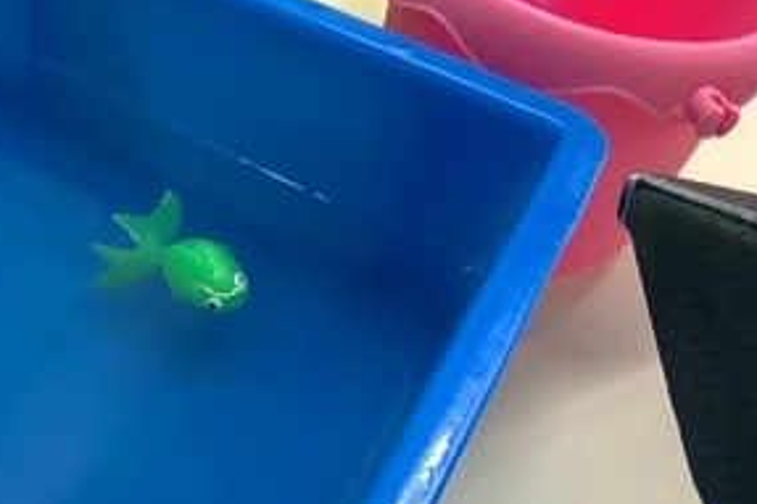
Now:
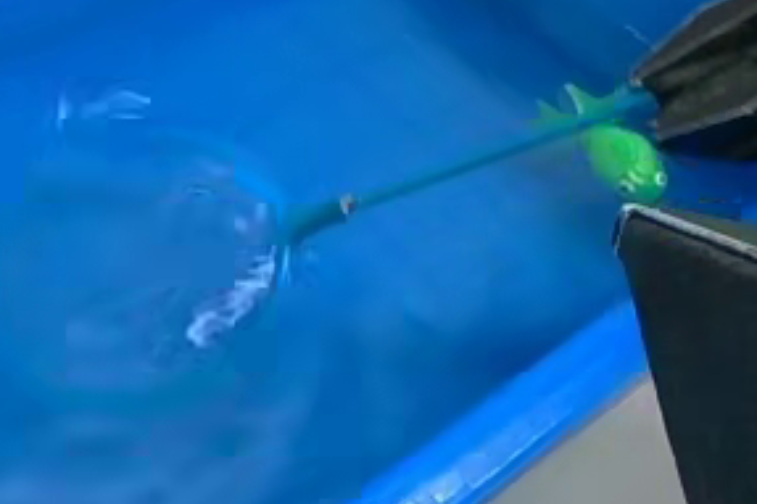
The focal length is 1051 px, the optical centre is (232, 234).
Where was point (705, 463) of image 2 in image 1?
on the gripper
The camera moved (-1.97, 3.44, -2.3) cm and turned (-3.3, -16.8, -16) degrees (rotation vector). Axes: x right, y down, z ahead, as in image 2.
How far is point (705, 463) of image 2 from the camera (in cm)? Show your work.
In image 1: it moves with the camera, so can't triangulate
Estimated depth ≈ 8.7 cm
